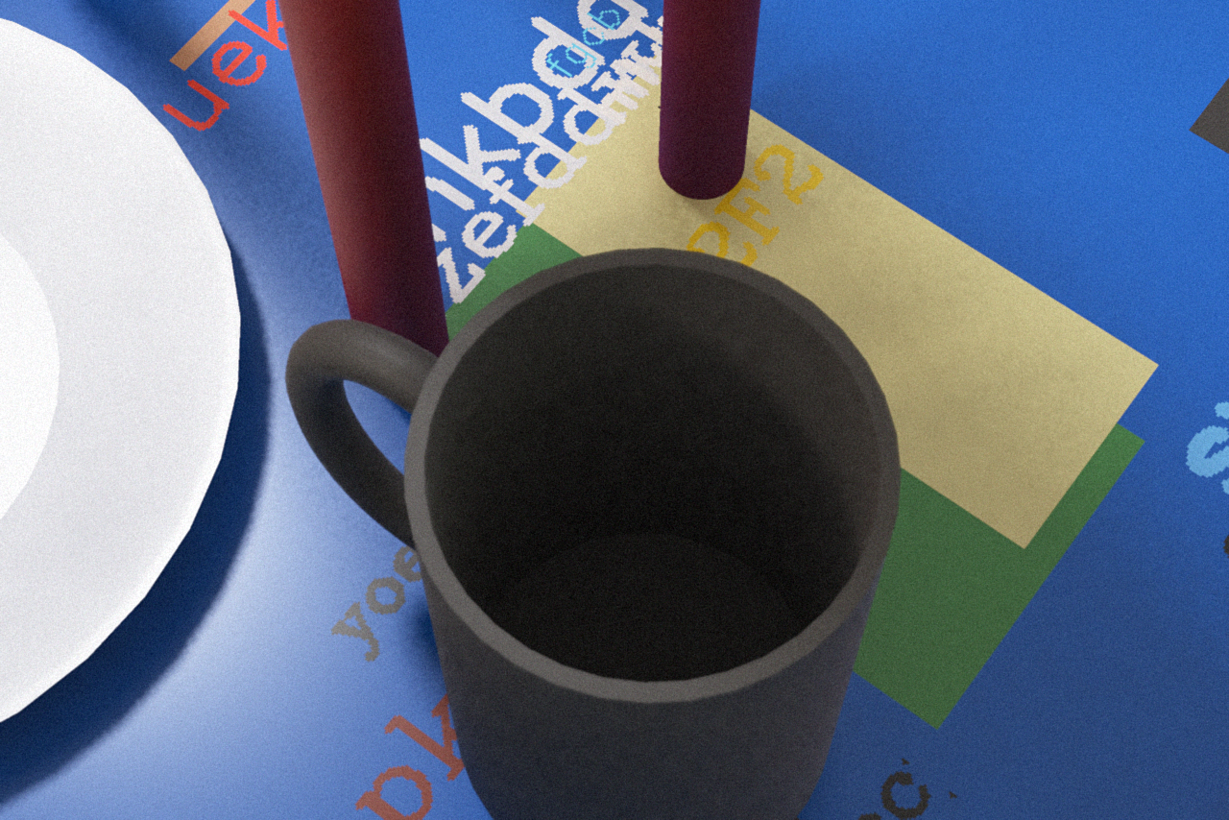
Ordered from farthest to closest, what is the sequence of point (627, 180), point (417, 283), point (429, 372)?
point (627, 180) > point (417, 283) > point (429, 372)

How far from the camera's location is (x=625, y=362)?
1.236 feet

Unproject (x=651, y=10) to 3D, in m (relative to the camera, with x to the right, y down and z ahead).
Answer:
(0.008, -0.090, 0.504)

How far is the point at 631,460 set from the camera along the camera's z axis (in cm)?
41.3

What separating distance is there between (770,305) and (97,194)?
0.18 m

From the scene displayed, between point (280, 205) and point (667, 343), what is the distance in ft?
0.47

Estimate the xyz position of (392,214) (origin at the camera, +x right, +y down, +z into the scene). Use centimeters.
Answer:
(-3.9, -3.5, 39.8)

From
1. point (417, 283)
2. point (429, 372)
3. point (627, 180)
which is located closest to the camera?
point (429, 372)

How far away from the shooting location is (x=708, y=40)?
43.0 centimetres

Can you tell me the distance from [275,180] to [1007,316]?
159 millimetres

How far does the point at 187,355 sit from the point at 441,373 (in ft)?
0.42

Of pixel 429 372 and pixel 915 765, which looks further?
pixel 915 765

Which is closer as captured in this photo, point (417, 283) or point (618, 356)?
point (618, 356)

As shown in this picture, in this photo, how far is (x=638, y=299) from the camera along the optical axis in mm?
357

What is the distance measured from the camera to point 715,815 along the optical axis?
378 millimetres

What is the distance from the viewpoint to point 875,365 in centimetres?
46.6

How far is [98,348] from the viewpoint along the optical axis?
0.46m

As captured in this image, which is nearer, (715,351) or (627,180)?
(715,351)

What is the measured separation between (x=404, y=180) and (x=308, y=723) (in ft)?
0.36

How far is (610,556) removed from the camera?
17.46 inches

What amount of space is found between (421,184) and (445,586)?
102mm

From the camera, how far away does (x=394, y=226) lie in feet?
1.32

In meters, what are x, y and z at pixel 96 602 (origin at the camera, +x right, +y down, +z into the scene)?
(-0.099, 0.037, 0.428)
